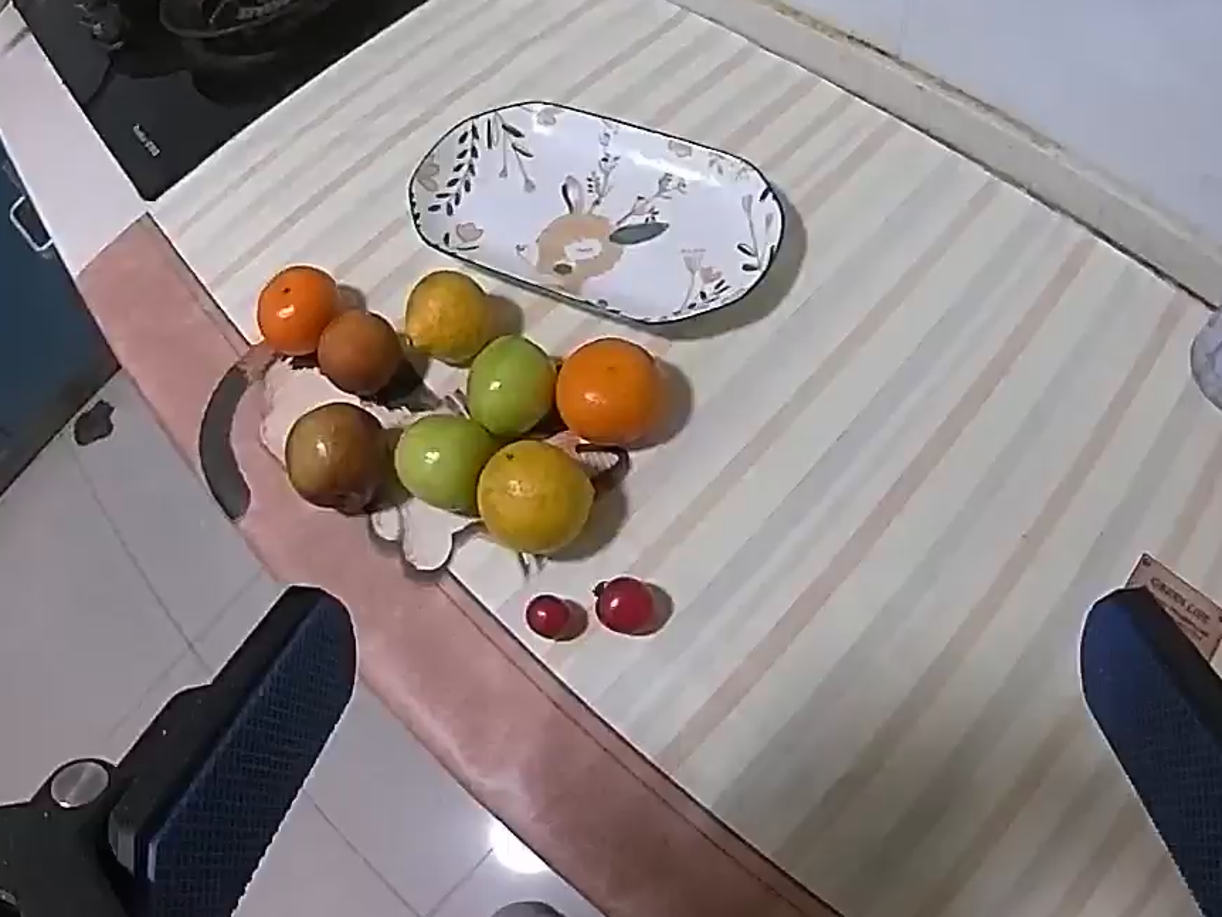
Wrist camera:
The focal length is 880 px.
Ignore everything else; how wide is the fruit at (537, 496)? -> I'd say 6.2 cm.
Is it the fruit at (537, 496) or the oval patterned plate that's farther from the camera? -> That's the oval patterned plate.
